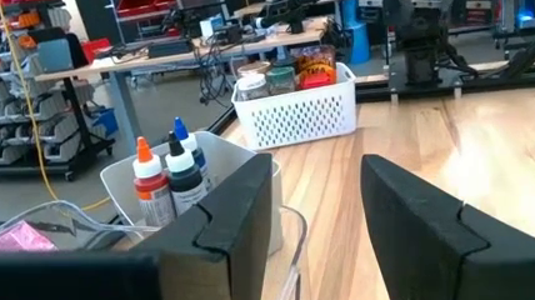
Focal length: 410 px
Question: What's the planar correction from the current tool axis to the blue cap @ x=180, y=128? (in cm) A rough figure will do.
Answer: Left: 13 centimeters, down: 12 centimeters.

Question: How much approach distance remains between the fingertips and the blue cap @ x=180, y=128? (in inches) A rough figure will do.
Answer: 13 inches.

